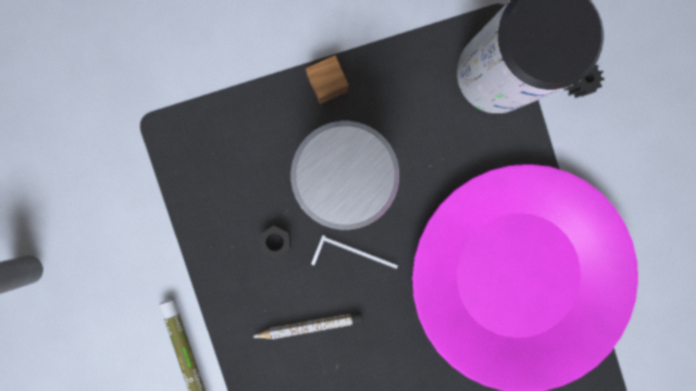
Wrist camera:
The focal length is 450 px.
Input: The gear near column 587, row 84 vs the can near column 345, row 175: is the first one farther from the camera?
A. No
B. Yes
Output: B. Yes
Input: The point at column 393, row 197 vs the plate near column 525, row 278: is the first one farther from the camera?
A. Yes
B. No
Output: B. No
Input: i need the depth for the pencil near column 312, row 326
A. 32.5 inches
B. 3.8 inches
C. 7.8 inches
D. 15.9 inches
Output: D. 15.9 inches
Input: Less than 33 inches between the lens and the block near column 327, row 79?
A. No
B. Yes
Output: B. Yes
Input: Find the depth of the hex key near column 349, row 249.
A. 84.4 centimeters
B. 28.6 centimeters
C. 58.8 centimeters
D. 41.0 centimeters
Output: D. 41.0 centimeters
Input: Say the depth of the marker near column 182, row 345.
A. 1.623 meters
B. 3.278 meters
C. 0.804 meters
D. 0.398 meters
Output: D. 0.398 meters
